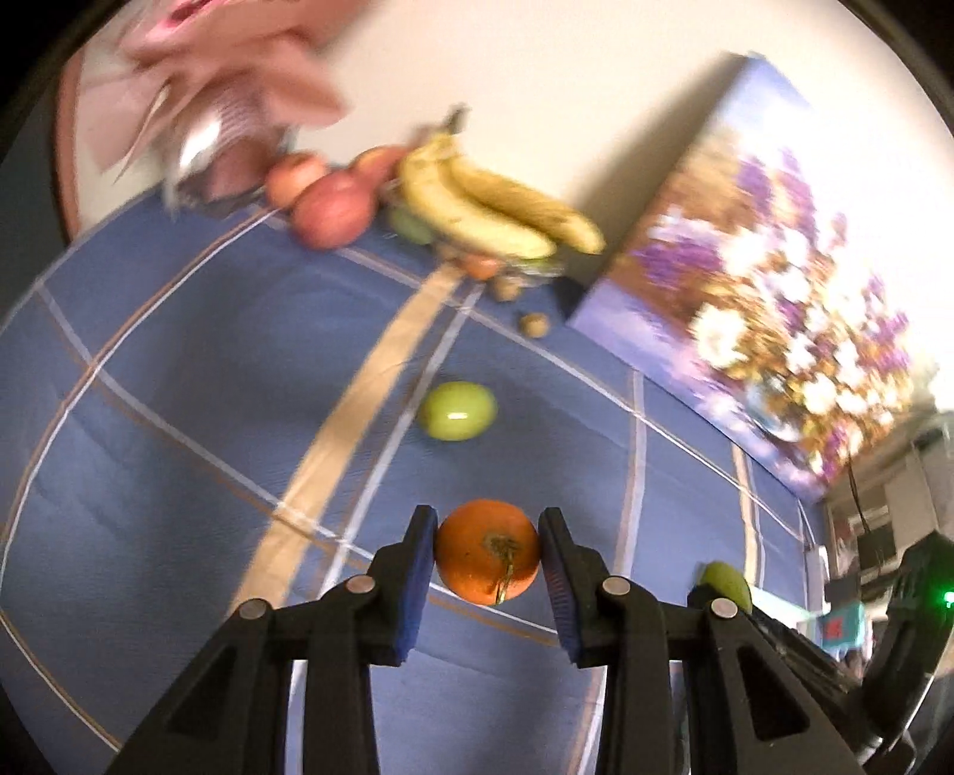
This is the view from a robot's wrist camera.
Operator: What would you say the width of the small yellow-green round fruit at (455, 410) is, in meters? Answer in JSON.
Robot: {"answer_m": 0.052}
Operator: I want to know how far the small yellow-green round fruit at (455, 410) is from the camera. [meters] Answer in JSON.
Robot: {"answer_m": 0.233}
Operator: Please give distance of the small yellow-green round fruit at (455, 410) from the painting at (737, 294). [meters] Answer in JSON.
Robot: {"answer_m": 0.326}
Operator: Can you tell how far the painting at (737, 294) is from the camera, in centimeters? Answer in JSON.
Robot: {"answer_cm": 30.8}
